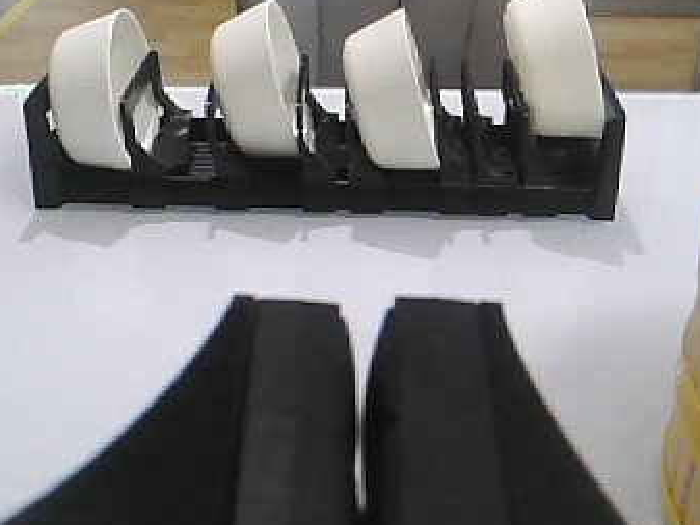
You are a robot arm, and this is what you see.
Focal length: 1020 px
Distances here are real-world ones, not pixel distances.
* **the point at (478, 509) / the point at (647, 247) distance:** 62.7 centimeters
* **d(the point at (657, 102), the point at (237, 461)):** 87.0 centimeters
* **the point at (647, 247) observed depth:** 68.6 centimeters
